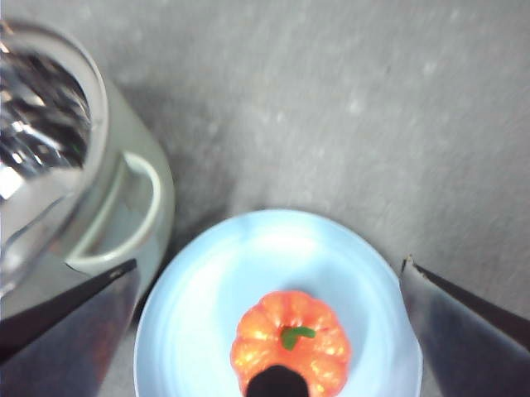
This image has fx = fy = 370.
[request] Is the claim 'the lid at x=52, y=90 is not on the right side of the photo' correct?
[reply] yes
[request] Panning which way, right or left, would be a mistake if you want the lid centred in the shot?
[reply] right
